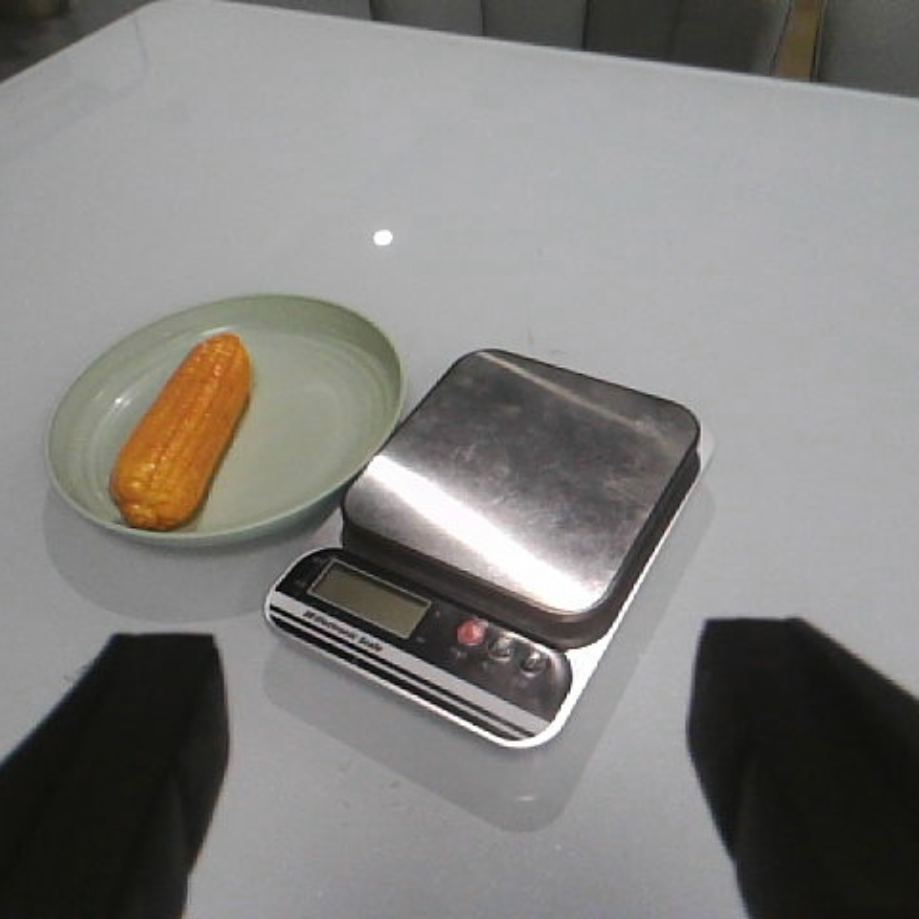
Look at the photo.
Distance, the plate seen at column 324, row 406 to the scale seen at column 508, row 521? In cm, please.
16.0 cm
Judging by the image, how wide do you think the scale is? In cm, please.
13.9 cm
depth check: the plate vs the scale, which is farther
the plate
